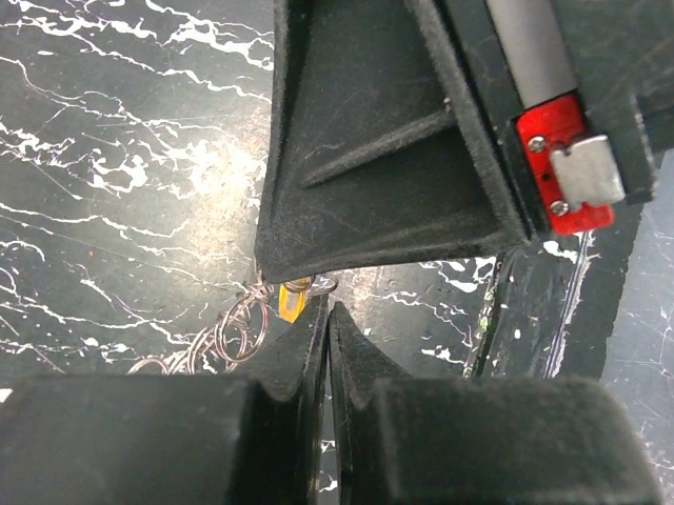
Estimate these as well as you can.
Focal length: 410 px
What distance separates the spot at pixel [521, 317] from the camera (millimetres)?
approx. 383 millimetres
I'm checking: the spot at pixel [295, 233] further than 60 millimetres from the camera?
yes
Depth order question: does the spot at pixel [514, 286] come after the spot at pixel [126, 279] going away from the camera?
yes
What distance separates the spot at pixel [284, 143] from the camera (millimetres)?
approx. 99 millimetres
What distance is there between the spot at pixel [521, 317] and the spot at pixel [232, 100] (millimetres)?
approx. 323 millimetres
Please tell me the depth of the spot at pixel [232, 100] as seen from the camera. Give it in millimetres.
approx. 342 millimetres
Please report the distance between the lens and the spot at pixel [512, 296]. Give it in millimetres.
approx. 382 millimetres
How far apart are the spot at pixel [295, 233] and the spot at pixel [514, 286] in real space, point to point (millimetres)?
approx. 329 millimetres
